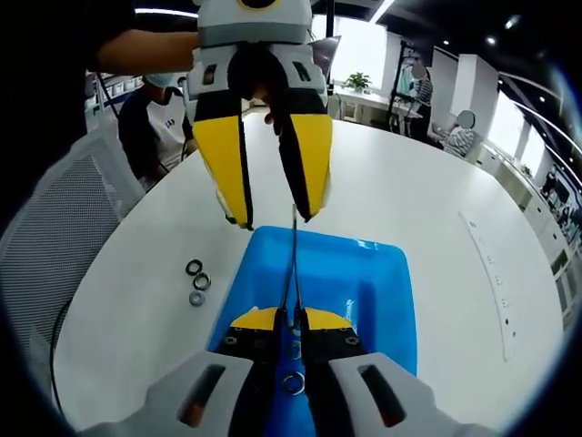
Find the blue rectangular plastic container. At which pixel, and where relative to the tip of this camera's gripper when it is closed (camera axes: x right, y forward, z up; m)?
[382, 281], offset (0.075, 0.024, 0.010)

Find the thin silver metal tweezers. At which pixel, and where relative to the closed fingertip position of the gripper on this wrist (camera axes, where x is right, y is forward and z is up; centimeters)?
(293, 255), offset (-0.3, 3.1, 3.5)

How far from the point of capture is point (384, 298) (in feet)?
0.46

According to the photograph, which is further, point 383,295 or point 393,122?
point 393,122

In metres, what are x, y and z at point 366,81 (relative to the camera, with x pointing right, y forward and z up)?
(1.134, 2.199, 2.157)

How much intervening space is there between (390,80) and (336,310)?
4.31 meters

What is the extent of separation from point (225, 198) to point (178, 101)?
88.8 cm

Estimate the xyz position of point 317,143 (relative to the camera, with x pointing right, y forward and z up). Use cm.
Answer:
(1.2, 8.1, 3.6)

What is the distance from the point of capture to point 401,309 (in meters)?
0.11

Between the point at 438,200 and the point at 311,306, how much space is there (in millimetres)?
321

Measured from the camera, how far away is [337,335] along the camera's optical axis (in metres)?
0.07

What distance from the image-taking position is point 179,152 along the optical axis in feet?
2.26

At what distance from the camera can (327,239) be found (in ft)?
0.48

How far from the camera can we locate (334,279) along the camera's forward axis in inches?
6.61

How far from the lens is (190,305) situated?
146mm

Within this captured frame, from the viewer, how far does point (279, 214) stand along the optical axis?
0.24 metres

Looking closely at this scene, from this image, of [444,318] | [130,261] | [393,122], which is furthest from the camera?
[393,122]

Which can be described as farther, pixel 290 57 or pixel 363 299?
pixel 363 299

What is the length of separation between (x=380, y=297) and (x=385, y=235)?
0.323ft
